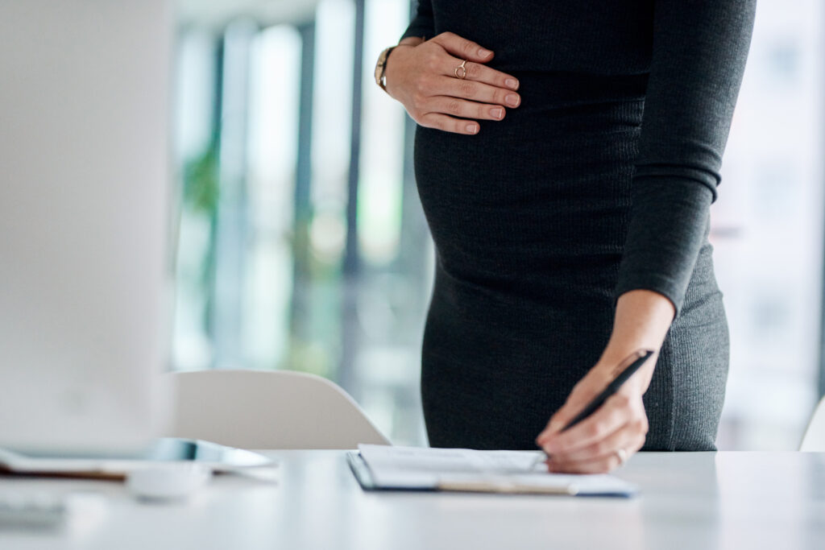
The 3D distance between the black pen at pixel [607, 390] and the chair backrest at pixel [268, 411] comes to 69.5 centimeters.
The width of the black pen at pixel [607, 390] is 0.9 centimeters.
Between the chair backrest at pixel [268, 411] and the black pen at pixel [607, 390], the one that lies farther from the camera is the chair backrest.
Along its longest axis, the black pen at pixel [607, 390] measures 15.9 centimeters.
